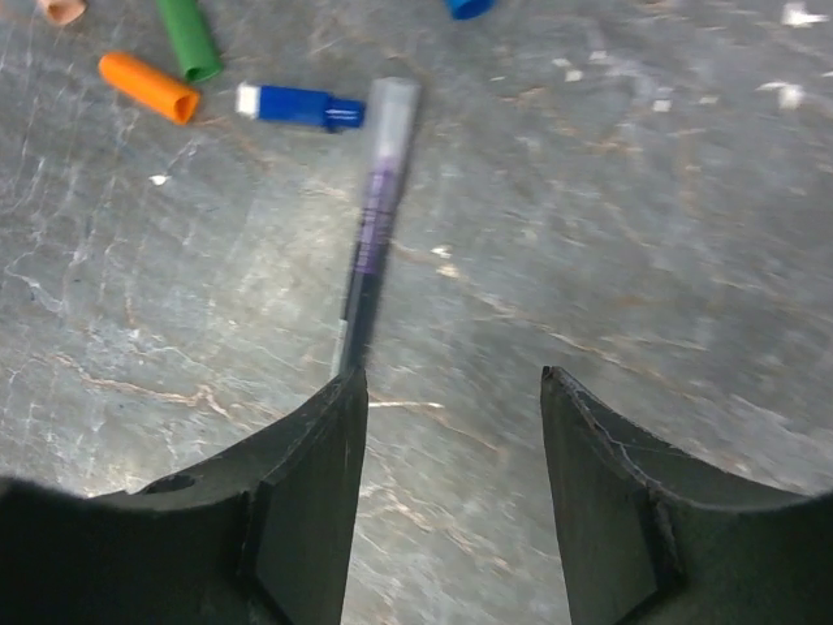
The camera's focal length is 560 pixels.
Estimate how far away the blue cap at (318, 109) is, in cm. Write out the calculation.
Physical size ≈ 4.4 cm
Endpoints: (235, 96), (364, 117)
Size in pixels = √((364 − 235)² + (117 − 96)²) = 131 px
Depth = focal length × physical size / size in pixels = 560 × 4.4 / 131 = 18.8 cm
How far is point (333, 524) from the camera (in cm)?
10.6
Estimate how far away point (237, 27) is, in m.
0.20
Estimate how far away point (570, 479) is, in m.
0.11
